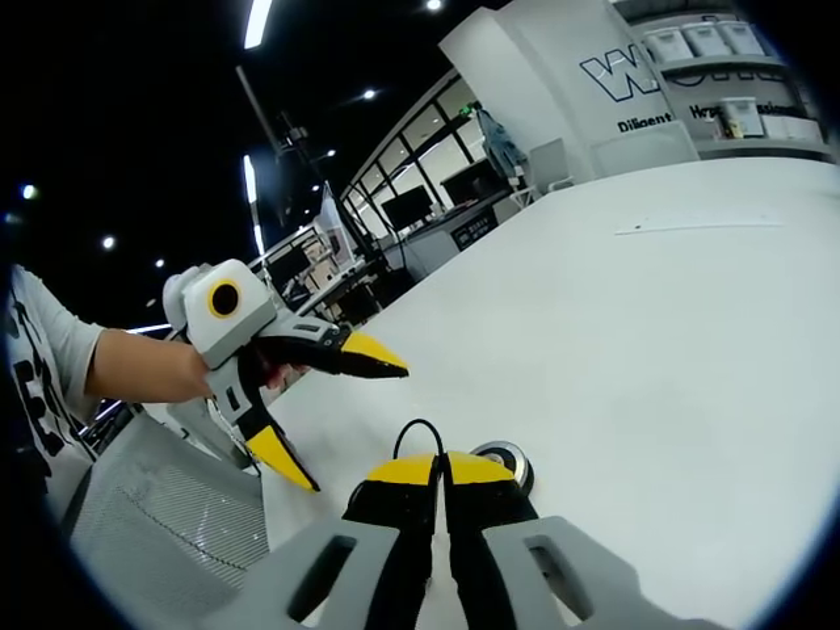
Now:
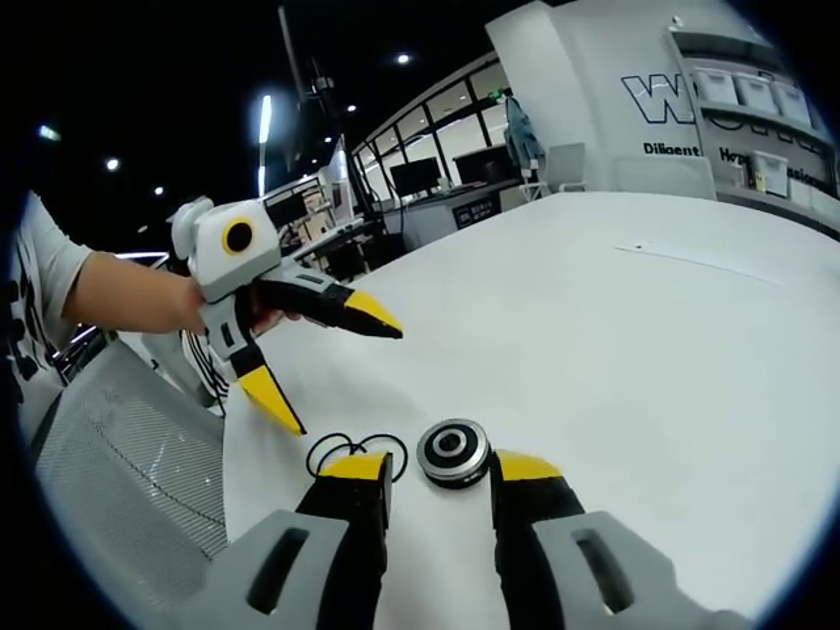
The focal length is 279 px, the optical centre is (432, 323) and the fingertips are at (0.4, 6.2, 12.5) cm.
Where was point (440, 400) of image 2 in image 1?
[468, 428]
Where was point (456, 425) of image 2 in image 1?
[490, 450]
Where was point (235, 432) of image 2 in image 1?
[271, 489]
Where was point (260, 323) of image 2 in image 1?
[273, 379]
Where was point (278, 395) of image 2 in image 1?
[286, 454]
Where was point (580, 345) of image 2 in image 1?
[598, 341]
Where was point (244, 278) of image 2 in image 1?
[242, 339]
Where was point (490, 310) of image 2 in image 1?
[502, 326]
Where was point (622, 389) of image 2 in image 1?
[648, 374]
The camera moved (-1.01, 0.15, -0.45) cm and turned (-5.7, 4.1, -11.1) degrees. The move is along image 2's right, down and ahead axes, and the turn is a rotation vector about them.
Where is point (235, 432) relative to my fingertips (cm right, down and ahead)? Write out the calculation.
Same point in image 1: (271, 489)
Lens distortion: too large to triangulate
Depth ≈ 24.2 cm
Right of the camera ≈ -22.5 cm
Down from the camera ≈ 12.5 cm
Offset = (right, down, depth) - fingertips = (-22.5, 12.5, 24.2) - (0.4, 6.2, 12.5) = (-22.9, 6.3, 11.7) cm
Between the fingers? no
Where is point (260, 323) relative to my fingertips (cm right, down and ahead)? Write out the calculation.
Same point in image 1: (273, 379)
Lens distortion: too large to triangulate
Depth ≈ 23.1 cm
Right of the camera ≈ -16.5 cm
Down from the camera ≈ 0.0 cm
Offset = (right, down, depth) - fingertips = (-16.5, 0.0, 23.1) - (0.4, 6.2, 12.5) = (-16.9, -6.2, 10.6) cm
Between the fingers? no
